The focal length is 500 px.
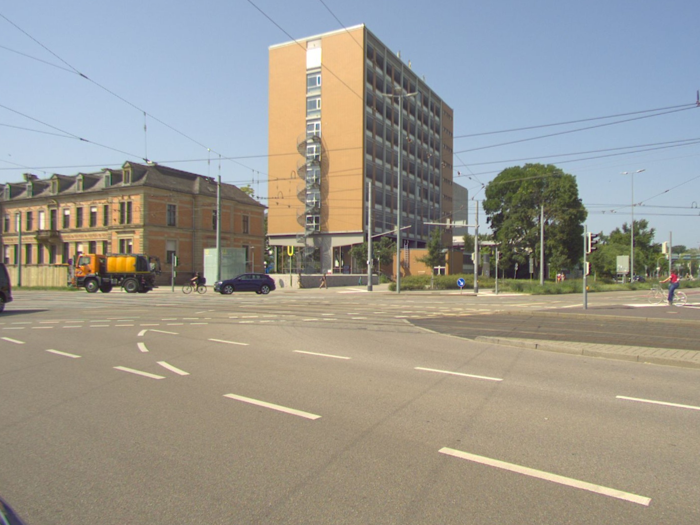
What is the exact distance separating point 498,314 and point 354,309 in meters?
6.56

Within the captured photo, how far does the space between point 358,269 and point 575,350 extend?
62.9 m

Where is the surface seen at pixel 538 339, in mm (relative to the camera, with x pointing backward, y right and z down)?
(-11754, 4591, 1836)

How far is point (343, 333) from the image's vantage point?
1311 cm

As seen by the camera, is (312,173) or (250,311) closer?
(250,311)

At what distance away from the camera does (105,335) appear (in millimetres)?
12881

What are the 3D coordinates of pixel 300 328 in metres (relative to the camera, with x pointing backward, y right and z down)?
(-14.72, -1.43, 1.89)

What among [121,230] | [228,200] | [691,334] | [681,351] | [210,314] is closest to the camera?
[681,351]

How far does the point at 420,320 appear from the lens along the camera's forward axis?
16843 mm

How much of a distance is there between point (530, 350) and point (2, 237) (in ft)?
264

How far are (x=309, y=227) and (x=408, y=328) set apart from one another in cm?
6531

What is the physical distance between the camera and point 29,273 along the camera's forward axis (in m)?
57.5

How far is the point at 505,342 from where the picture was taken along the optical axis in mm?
10557

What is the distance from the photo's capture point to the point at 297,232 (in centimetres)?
8041

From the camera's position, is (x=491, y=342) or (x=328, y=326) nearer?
(x=491, y=342)

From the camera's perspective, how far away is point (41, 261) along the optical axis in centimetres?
6840

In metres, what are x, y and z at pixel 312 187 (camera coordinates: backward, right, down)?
(-77.20, -5.65, -11.28)

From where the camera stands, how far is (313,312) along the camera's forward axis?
2090 centimetres

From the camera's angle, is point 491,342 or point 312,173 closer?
point 491,342

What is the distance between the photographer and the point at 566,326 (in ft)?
48.4

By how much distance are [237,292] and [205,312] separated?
16.9m

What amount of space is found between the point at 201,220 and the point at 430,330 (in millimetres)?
53625

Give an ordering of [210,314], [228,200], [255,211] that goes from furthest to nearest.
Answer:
[255,211], [228,200], [210,314]
